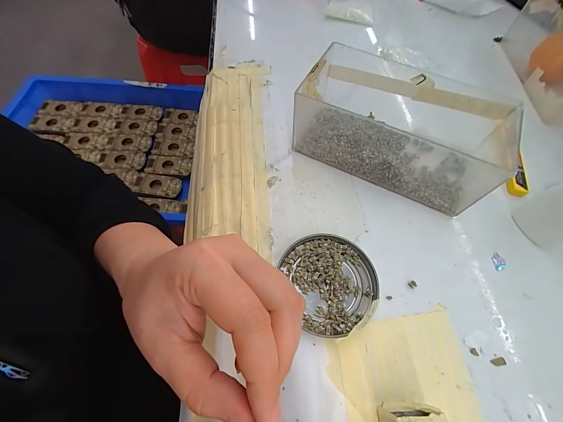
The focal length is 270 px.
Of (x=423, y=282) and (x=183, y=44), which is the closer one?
(x=423, y=282)

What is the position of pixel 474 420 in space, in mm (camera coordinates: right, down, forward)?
(129, 141, 181)

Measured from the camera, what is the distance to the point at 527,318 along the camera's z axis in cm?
21.7

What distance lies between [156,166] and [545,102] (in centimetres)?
65.9

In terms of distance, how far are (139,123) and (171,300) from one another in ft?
2.17

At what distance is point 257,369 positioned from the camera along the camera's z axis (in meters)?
0.11

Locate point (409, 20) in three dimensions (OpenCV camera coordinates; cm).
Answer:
(21.6, -32.1, 45.5)

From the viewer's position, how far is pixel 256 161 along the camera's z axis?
0.28m

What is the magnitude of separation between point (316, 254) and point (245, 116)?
17.7 cm

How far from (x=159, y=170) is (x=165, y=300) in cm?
53.0

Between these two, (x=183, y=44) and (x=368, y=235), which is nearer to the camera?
(x=368, y=235)

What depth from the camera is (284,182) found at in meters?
0.27

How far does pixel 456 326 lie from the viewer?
0.21 metres

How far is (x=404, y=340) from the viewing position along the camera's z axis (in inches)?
8.03

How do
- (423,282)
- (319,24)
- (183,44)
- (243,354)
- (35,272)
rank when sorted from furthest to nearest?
(183,44), (319,24), (423,282), (35,272), (243,354)

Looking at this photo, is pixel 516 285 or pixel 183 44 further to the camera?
pixel 183 44

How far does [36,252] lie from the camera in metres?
0.17

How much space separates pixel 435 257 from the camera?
237 mm

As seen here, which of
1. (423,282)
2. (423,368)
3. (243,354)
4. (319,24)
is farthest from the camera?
(319,24)

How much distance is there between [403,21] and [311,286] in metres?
0.48

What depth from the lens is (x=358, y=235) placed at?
245mm

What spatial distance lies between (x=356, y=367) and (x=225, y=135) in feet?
0.79

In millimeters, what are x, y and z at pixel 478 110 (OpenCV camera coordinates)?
(184, -93, 252)
